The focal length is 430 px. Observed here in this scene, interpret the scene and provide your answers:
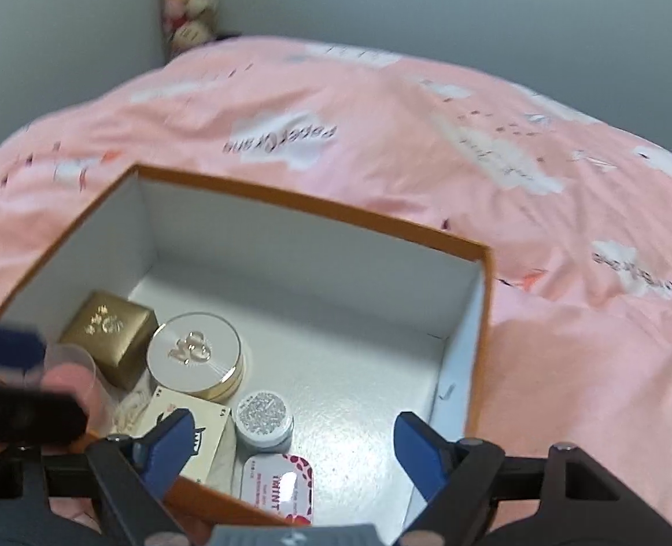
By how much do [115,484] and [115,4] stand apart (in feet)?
6.811

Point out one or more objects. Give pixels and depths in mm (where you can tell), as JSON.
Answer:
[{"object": "mint tin", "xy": [278, 490], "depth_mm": 257}, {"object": "small glitter jar", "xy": [264, 418], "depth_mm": 282}, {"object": "clear cup", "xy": [74, 375]}, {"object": "card pack", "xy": [211, 417], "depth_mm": 278}, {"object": "pink bedspread", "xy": [563, 360], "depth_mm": 285}, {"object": "round cream compact", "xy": [194, 357], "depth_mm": 312}]

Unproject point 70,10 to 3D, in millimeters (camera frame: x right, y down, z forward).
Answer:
(-1003, -1086, 1245)

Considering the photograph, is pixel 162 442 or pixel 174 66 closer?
pixel 162 442

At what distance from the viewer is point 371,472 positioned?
0.289m

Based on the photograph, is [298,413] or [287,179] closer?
[298,413]

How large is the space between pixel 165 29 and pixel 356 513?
7.458ft

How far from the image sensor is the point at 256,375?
0.337 meters

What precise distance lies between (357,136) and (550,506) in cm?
54.5

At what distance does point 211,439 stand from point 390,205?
0.332m

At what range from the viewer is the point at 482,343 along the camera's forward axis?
0.244m

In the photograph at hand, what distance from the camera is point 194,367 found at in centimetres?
30.7

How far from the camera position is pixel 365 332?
37.6 centimetres

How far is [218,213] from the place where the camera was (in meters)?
0.350

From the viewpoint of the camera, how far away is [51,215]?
0.387 metres

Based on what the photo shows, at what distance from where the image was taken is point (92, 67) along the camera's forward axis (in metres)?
1.499

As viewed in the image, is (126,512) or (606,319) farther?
(606,319)

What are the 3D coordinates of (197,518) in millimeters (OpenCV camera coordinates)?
(-88, 158, 238)
